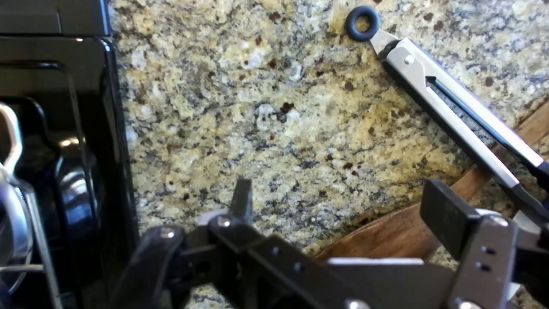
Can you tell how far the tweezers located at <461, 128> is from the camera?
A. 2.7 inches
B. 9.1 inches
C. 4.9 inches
B.
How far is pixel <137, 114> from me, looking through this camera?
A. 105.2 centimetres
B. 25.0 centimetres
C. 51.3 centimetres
B.
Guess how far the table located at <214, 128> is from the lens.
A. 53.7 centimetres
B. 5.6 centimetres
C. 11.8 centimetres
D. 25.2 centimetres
D.
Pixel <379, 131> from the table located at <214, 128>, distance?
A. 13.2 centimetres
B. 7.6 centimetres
A.
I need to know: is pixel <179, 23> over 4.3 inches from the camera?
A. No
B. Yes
B.
